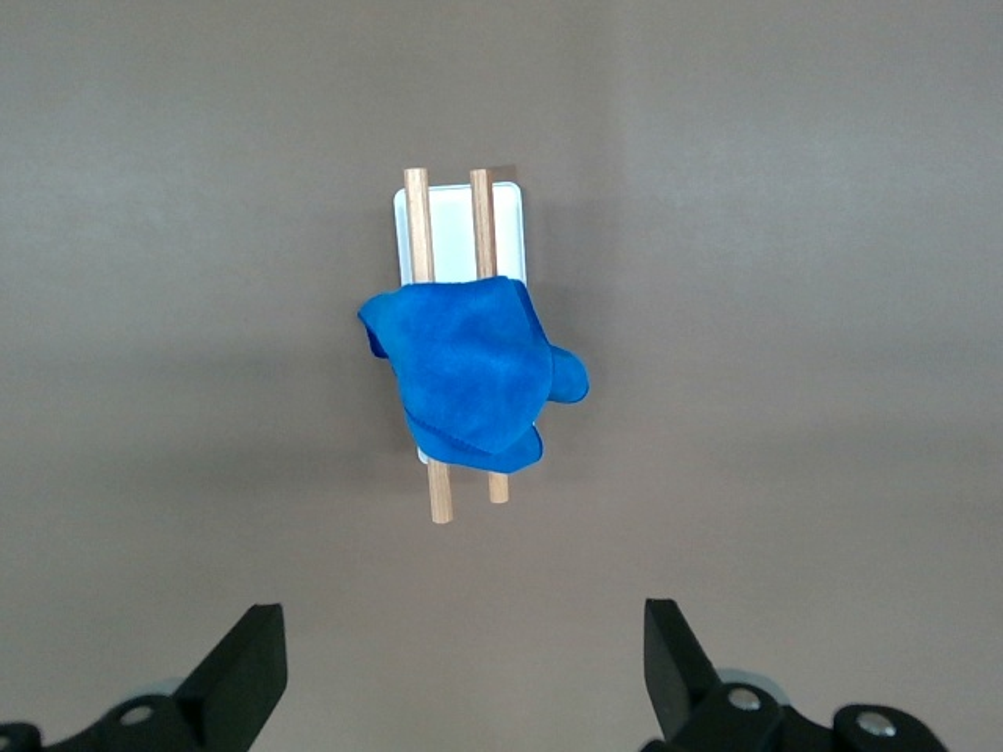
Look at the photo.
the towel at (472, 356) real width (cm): 11.6
